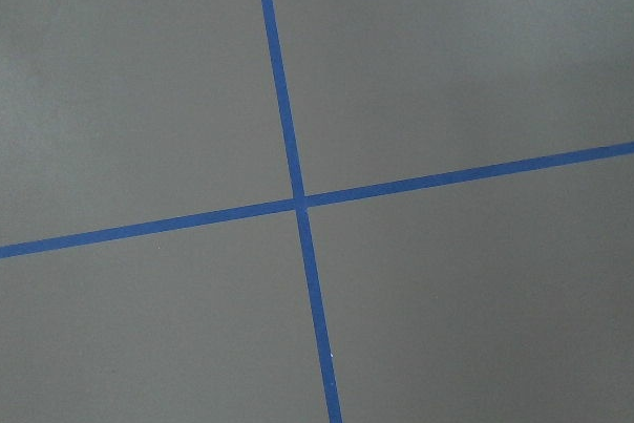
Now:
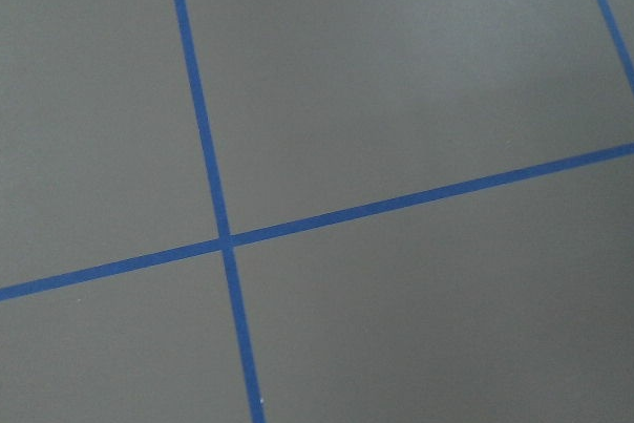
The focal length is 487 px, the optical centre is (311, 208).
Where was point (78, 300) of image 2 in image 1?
[158, 249]
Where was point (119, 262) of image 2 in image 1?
[198, 215]
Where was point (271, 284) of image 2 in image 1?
[343, 246]
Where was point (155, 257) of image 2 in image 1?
[232, 213]
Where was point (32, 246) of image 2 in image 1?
[117, 194]
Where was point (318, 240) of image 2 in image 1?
[391, 206]
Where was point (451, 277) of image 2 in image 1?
[525, 251]
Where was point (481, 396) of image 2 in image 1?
[547, 370]
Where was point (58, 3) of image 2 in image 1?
out of view
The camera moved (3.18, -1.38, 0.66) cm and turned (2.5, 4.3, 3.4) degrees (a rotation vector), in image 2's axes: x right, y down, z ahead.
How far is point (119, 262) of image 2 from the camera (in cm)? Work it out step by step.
In image 1: (198, 215)
Lens distortion: small
With the camera's turn undone = (198, 215) rotated by (-2.5, -4.3, -3.4) degrees = (160, 245)
Shift in x = 160 - 119 = 41 px
Pixels from centre = 160 - 311 = -151 px
Depth = (focal length * move right - pixels from centre * move ahead) / shift = (487 * 3.18 - (-151) * 0.66) / 41 = (1548.66 - (-99.66)) / 41 = 1648.32 / 41 = 40.2 cm
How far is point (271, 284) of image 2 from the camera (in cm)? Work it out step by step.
In image 1: (343, 246)
Lens distortion: small
With the camera's turn undone = (343, 246) rotated by (-2.5, -4.3, -3.4) degrees = (309, 266)
Shift in x = 309 - 271 = 38 px
Pixels from centre = 309 - 311 = -2 px
Depth = (focal length * move right - pixels from centre * move ahead) / shift = (487 * 3.18 - (-2) * 0.66) / 38 = (1548.66 - (-1.32)) / 38 = 1549.98 / 38 = 40.8 cm
